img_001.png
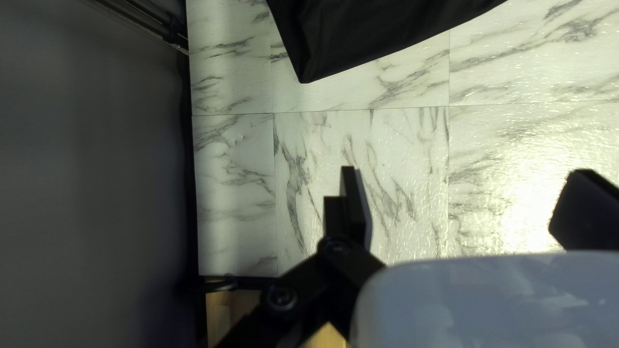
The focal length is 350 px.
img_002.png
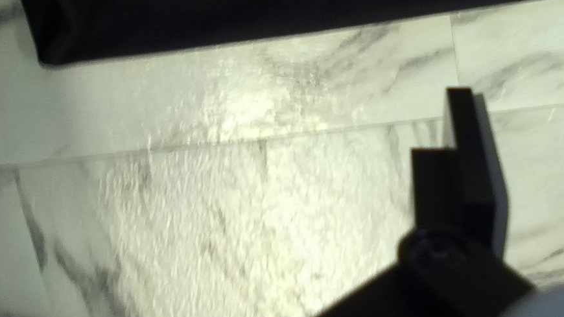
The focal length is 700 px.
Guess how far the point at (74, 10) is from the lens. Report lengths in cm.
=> Approx. 45.2 cm
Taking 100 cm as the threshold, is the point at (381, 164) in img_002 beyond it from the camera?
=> No
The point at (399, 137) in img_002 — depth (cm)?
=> Approx. 43.0 cm
